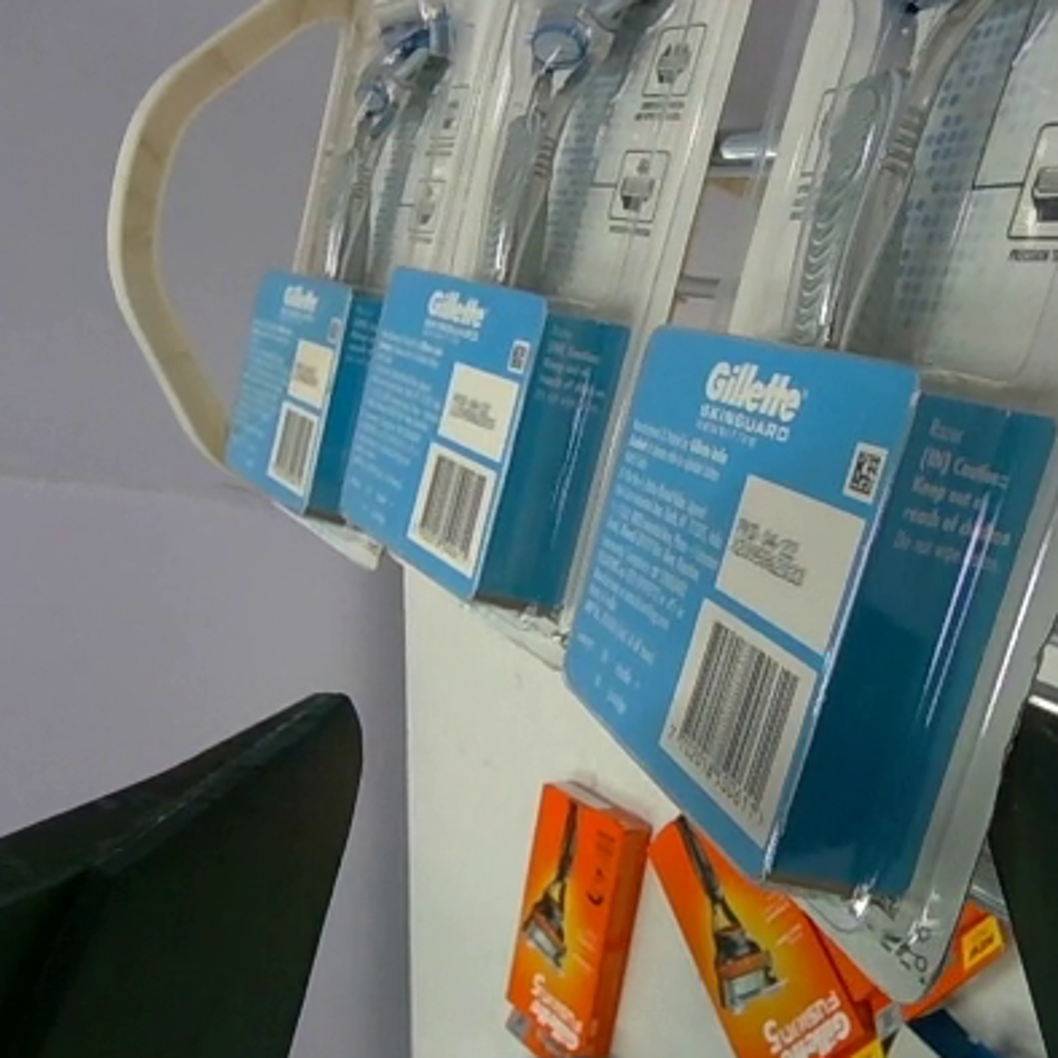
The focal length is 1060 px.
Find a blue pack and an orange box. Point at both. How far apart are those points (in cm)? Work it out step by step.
Blue pack: at (492, 385), depth ≈ 24.8 cm
Orange box: at (586, 847), depth ≈ 75.9 cm
Difference in the image plane ≈ 24.6 cm
Depth difference = 75.9 − 24.8 = 51.1 cm
Distance = √(difference in the image plane² + depth difference²) = √(24.6² + 51.1²) = 56.7 cm
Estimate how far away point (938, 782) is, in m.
0.153
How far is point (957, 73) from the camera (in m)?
0.175
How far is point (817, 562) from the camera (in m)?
0.157
